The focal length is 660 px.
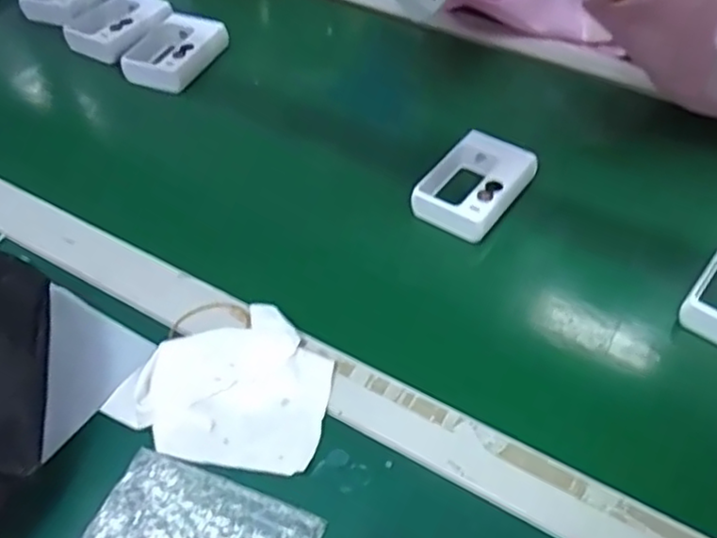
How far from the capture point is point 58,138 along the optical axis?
1.008 metres

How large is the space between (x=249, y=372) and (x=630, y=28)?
0.409 m

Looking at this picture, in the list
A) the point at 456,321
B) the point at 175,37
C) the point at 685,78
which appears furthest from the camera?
the point at 456,321

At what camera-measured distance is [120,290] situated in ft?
1.675

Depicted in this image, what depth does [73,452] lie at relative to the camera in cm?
41.1

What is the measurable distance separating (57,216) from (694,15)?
0.520 metres

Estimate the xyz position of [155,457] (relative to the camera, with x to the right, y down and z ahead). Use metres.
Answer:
(-0.119, 0.112, 0.401)

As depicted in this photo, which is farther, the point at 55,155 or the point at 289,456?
the point at 55,155

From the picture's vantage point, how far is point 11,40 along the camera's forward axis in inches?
33.99

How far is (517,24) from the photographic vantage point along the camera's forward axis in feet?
2.240

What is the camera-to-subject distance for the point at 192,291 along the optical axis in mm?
499

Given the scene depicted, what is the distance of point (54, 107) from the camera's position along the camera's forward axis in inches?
38.62

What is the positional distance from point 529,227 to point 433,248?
0.145 metres

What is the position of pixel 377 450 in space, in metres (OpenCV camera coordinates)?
(0.012, 0.111, 0.399)

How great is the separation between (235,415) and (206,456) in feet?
0.095

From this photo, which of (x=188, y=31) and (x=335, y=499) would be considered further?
(x=188, y=31)

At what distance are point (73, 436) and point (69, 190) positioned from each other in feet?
2.375

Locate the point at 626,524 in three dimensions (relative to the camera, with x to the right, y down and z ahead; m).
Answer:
(0.150, 0.143, 0.358)

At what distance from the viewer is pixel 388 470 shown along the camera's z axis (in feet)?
1.287

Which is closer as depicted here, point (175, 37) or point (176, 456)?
point (176, 456)

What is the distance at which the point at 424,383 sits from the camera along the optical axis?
0.925 metres

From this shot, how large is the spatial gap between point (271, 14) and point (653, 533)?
82.6 cm

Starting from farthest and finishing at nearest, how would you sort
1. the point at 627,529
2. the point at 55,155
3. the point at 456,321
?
the point at 55,155
the point at 456,321
the point at 627,529
